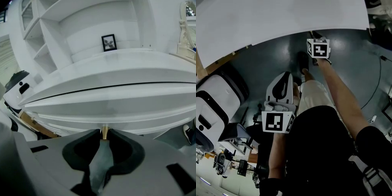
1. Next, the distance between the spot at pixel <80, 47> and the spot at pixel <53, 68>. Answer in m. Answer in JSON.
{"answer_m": 0.424}
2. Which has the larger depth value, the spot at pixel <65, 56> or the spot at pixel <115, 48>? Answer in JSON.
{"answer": "spot at pixel <65, 56>"}
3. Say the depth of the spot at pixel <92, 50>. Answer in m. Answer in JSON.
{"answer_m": 0.502}
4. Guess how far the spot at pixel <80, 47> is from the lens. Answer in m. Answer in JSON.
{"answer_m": 0.516}
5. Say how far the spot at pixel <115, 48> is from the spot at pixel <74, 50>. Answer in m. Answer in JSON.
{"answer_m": 0.423}
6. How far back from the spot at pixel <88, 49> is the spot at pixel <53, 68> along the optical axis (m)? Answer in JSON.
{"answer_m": 0.143}
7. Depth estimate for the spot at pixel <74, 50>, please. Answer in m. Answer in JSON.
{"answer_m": 0.539}
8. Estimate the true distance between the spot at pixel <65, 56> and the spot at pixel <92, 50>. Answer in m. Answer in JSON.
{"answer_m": 0.272}
